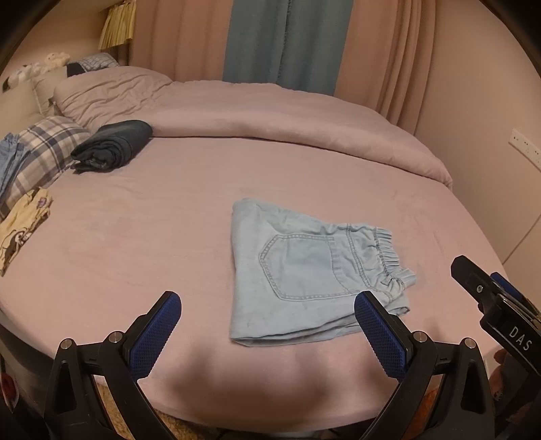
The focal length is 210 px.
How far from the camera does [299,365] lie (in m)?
0.19

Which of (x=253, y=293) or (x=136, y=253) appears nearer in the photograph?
(x=253, y=293)

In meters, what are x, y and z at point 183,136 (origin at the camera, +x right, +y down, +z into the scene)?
(-0.292, -0.322, 0.610)

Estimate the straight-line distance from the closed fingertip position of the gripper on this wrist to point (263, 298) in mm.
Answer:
83

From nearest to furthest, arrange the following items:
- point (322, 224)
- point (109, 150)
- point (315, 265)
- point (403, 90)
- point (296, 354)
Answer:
point (296, 354), point (315, 265), point (322, 224), point (109, 150), point (403, 90)

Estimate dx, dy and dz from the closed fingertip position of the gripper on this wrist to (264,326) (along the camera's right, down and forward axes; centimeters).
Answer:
(-0.5, 5.5, 5.5)

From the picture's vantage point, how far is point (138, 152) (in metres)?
0.51

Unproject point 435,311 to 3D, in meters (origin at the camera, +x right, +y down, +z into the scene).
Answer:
(0.268, 0.128, 0.240)

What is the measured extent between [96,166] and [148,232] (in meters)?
0.34

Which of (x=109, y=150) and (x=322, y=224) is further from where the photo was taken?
(x=109, y=150)

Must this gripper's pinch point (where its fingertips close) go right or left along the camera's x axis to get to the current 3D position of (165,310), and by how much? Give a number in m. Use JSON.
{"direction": "left", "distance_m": 0.051}

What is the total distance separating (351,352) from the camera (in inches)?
7.95

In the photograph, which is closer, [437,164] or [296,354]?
[296,354]

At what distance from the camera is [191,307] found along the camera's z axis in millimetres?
226

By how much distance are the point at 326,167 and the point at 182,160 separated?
1.256ft

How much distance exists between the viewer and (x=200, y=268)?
0.27 metres

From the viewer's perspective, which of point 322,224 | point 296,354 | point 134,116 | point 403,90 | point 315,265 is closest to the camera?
point 296,354

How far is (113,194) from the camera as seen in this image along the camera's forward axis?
1.186ft

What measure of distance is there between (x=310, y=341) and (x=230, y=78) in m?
1.46

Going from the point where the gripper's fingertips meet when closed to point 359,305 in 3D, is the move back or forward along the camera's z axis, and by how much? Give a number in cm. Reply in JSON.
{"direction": "back", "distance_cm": 2.9}

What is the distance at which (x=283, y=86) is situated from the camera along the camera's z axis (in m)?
1.10

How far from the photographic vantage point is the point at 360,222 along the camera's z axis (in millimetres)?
387

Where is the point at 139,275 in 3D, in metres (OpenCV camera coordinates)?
(-0.179, 0.060, 0.244)

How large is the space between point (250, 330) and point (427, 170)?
850mm

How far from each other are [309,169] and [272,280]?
0.38m

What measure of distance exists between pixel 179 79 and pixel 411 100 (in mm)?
1647

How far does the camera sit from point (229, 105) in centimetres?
67.7
